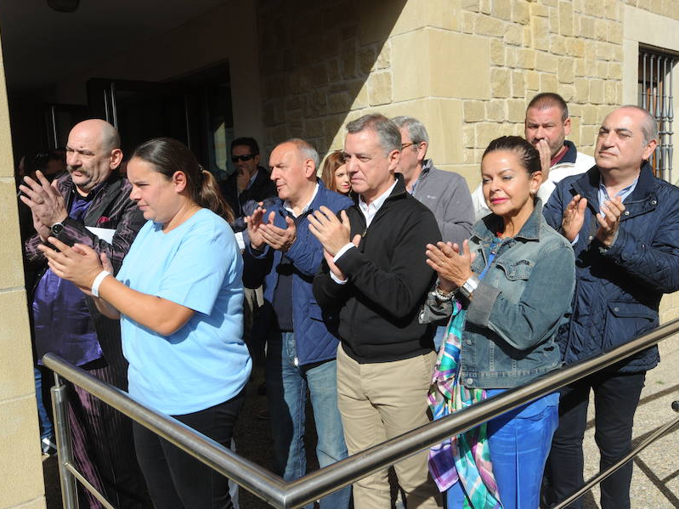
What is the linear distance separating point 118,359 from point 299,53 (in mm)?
3625

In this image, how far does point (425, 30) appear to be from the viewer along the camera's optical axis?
4563 millimetres

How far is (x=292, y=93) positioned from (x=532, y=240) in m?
4.03

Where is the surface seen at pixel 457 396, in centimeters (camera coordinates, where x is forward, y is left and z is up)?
(231, -45, -54)

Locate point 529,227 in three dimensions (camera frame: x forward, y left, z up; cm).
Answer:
(218, -68, 10)

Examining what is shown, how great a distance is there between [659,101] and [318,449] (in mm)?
6328

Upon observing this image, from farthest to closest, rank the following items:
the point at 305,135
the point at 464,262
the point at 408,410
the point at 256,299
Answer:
the point at 305,135, the point at 256,299, the point at 408,410, the point at 464,262

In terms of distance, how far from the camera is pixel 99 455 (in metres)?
2.98

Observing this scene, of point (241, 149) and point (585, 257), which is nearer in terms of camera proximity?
point (585, 257)

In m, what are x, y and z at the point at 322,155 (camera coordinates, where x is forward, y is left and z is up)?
(5.59, 0.16, 0.90)

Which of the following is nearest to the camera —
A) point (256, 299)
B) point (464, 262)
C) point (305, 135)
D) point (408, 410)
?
point (464, 262)

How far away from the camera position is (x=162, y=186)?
2277 mm

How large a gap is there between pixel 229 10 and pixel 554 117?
399cm

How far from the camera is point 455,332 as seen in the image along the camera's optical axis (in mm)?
2345

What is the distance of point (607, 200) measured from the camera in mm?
2672

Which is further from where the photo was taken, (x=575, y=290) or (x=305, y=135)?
(x=305, y=135)

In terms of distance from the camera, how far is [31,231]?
11.4ft

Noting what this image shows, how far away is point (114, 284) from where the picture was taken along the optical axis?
2.11m

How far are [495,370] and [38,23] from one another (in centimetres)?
671

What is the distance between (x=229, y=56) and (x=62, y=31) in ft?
7.75

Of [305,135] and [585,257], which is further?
[305,135]

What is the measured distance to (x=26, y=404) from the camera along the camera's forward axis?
7.96 feet

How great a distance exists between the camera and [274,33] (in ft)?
19.1
